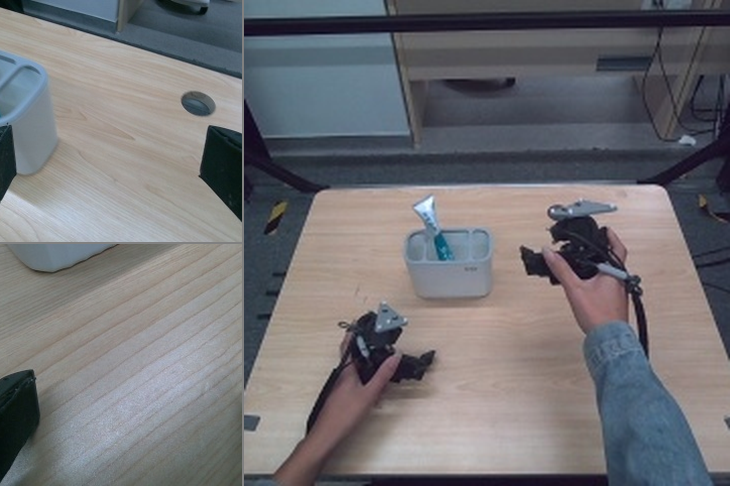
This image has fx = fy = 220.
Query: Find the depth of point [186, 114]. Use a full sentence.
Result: Point [186, 114] lies at roughly 33.3 cm from the camera.
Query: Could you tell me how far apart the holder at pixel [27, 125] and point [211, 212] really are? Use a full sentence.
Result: The direct distance between the holder at pixel [27, 125] and point [211, 212] works out to 21.3 cm.
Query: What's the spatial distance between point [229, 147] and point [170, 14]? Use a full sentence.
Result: Taking depth into account, point [229, 147] and point [170, 14] are 182.0 cm apart.
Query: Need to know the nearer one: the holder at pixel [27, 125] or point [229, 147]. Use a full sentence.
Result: For the holder at pixel [27, 125] versus point [229, 147], closer to the camera is point [229, 147].
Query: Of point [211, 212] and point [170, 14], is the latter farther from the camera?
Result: yes
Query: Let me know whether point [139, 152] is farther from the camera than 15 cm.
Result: yes
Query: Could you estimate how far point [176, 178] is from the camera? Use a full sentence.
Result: The distance from the camera to point [176, 178] is 27.2 cm.
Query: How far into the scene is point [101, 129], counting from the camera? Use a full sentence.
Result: Relative to the camera, point [101, 129] sits at a depth of 30.0 cm.
